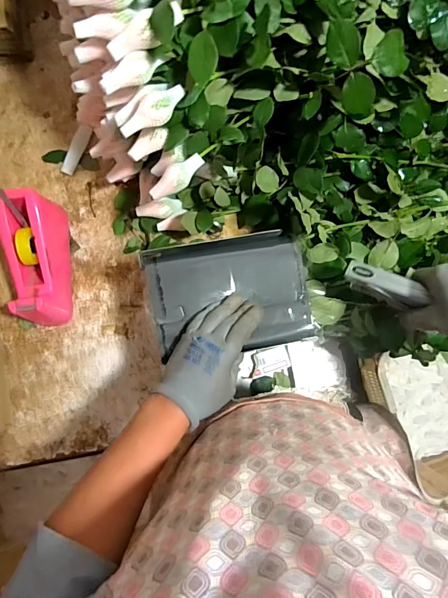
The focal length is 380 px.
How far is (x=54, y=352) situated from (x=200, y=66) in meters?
0.478

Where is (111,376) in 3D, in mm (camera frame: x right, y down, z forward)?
(-186, 128, 627)

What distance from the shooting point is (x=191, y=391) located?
1.384 ft

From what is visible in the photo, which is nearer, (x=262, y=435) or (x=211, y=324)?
(x=262, y=435)

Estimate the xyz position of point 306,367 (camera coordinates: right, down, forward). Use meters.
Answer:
(0.139, 0.115, 0.634)

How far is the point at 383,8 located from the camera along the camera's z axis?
453 mm

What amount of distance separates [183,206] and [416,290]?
376 millimetres

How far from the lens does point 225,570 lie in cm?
22.7

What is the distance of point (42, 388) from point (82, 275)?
19.4 cm

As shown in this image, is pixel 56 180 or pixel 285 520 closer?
pixel 285 520

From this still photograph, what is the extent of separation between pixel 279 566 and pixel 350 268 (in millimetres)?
321

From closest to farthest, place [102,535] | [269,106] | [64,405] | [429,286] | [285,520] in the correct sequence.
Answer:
1. [285,520]
2. [102,535]
3. [429,286]
4. [269,106]
5. [64,405]

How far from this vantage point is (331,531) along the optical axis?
23.4cm

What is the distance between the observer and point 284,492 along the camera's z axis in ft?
0.911

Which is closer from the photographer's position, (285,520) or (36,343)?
(285,520)

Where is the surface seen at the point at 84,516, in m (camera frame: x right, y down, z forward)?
(-0.132, 0.204, 0.358)

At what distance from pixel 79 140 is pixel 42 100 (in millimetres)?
111

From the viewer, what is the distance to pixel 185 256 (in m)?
0.511

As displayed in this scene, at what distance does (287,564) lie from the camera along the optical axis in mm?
223

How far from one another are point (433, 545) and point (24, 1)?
0.942 meters

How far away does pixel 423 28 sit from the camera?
1.474 ft

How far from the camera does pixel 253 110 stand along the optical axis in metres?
0.458

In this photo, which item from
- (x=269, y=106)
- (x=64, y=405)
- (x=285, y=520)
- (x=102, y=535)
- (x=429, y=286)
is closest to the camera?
(x=285, y=520)
